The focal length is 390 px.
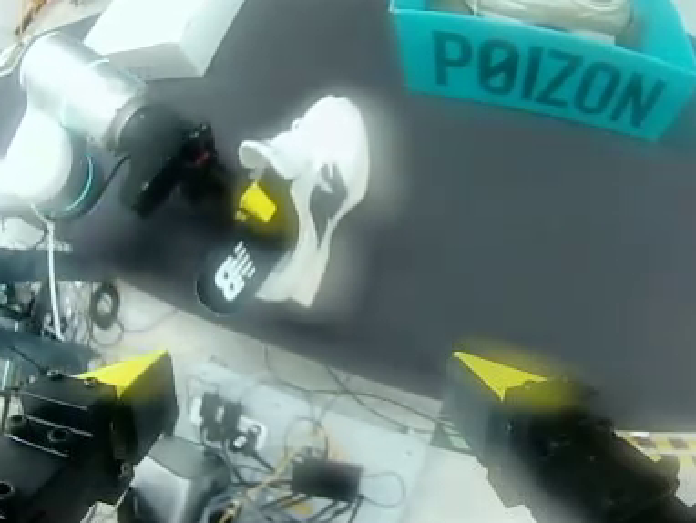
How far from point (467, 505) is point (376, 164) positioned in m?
1.049

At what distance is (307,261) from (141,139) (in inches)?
8.96

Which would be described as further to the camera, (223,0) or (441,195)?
(223,0)

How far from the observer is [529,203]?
44.6 cm

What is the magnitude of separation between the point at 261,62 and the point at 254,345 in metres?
0.872

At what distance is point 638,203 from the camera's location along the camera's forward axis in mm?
406

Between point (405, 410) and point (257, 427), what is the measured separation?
445 millimetres

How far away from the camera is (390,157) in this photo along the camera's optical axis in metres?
0.502

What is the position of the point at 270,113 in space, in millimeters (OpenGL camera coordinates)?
(-121, 232, -566)

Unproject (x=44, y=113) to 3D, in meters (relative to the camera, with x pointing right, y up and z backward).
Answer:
(-0.355, 0.165, -0.323)

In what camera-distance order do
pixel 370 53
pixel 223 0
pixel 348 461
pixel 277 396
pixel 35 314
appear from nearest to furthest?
pixel 370 53 < pixel 223 0 < pixel 348 461 < pixel 277 396 < pixel 35 314

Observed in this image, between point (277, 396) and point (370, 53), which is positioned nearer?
point (370, 53)

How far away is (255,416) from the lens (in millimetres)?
1101

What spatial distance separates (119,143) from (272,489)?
3.513 feet

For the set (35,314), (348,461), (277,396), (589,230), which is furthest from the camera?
(35,314)

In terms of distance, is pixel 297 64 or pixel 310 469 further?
pixel 310 469

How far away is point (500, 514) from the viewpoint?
945mm

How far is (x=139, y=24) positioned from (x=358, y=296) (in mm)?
688

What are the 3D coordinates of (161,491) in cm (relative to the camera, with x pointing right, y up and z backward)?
(-52.3, -69.7, -89.1)

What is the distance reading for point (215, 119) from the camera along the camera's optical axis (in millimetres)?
593

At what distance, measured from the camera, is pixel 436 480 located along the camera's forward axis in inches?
39.28

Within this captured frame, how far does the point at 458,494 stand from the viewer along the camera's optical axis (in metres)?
0.979

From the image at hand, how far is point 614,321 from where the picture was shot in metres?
0.387
